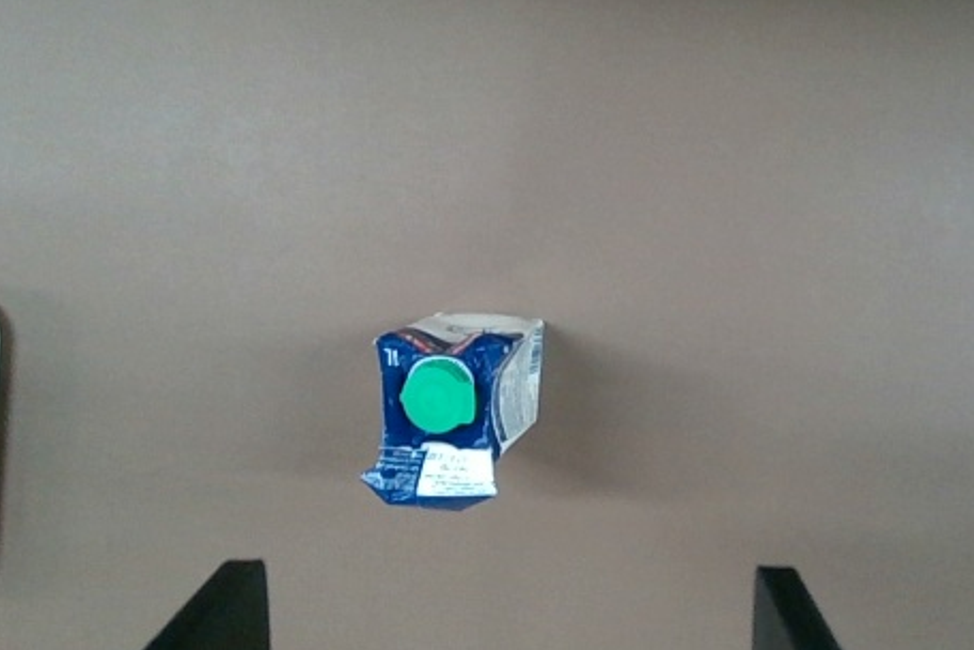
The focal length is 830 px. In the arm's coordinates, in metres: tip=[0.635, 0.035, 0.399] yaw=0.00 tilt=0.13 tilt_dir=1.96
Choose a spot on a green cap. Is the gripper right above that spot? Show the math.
Green cap: pixel (436, 398)
Where the gripper would land: (582, 376)
Gap right in the image ~ -0.058 m
Gap up in the image ~ 0.011 m, ignoring height (the point only appears below the landing spot because of the viewpoint)
Image right, in the arm's axes = (cos(yaw), sin(yaw)) = (cos(0.00), sin(0.00)) = (1.000, 0.000)
Image up, in the arm's axes = (-sin(yaw), cos(yaw)) = (0.000, 1.000)
Move = gap right * image right + gap up * image up = -0.058 * (1.000, 0.000) + 0.011 * (0.000, 1.000) = (-0.058, 0.011) m
New position = tip + move = (0.635, 0.035) + (-0.058, 0.011) = (0.577, 0.046) m
Distance to move = sqrt((-0.058)**2 + 0.011**2) = 0.059 m
Lined up (within 0.02 m)? 0.059 >= 0.02, so no
